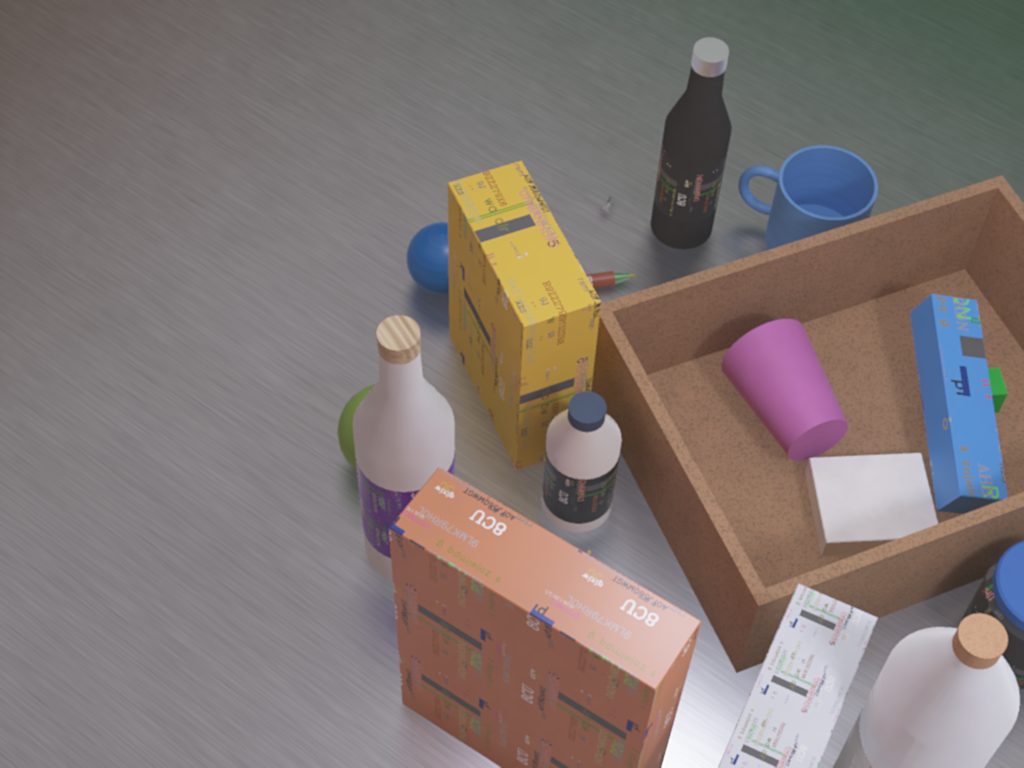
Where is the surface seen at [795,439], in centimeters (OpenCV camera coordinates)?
(23.8, 4.7, 137.3)

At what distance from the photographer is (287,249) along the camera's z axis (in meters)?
1.549

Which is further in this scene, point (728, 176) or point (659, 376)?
point (728, 176)

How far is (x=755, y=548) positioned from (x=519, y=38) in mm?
637

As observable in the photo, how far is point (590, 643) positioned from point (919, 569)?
0.388m

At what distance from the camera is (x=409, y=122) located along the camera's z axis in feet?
5.395

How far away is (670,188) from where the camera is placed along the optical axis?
149.9cm

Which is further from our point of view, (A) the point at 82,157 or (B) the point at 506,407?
(A) the point at 82,157

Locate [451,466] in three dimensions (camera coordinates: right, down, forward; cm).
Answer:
(-4.6, 6.3, 124.6)

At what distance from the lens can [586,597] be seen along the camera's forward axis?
40.66 inches

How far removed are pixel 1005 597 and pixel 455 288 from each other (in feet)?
1.701

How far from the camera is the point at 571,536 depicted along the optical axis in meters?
1.382

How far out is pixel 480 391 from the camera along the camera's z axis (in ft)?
4.752

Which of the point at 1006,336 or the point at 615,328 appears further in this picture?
the point at 1006,336

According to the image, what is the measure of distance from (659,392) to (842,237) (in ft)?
0.689

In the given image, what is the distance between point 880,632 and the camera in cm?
133.8

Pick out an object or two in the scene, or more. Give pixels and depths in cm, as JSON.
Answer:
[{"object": "cup", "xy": [786, 388], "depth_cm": 138.3}, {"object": "bottle", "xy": [693, 153], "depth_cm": 145.0}]

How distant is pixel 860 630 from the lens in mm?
1122
